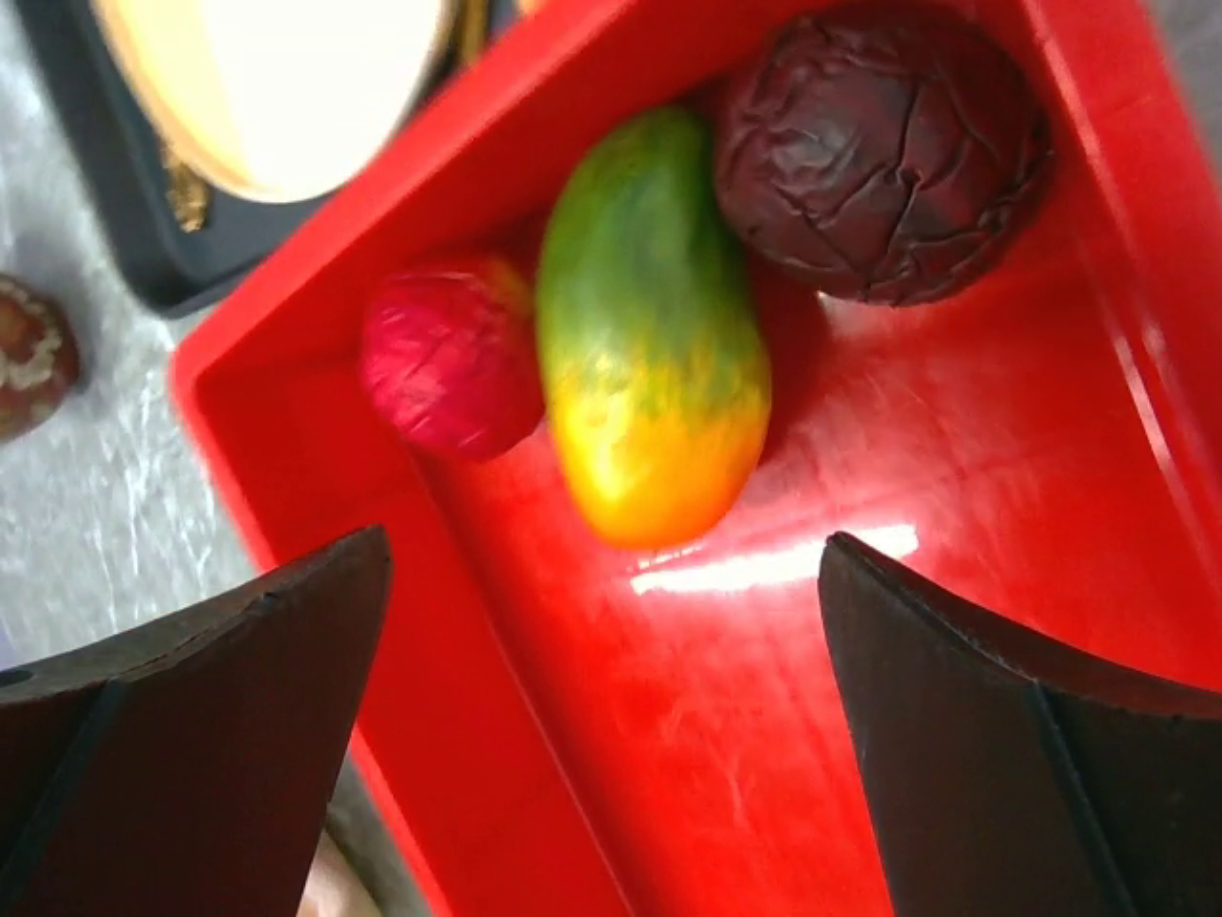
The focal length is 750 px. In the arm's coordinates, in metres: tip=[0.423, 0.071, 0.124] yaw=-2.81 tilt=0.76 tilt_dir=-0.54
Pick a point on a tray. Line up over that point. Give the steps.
Tray: at (600, 730)
Going straight down, the gripper lands at: (726, 462)
Error right in the picture ≈ -0.072 m
Error up in the picture ≈ -0.144 m
Picture right, in the arm's axes = (cos(yaw), sin(yaw)) = (cos(-2.81), sin(-2.81)) = (-0.946, -0.326)
Picture up, in the arm's axes = (-sin(yaw), cos(yaw)) = (0.326, -0.946)
Move = error right · picture right + error up · picture up = -0.072 · (-0.946, -0.326) + (-0.144) · (0.326, -0.946) = (0.021, 0.160) m
Target = tip + move = (0.423, 0.071) + (0.021, 0.160) = (0.444, 0.231) m
Length of the move = √(0.021² + 0.160²) = 0.161 m
Lined up already (within 0.02 m)? 0.161 ≥ 0.02, so no
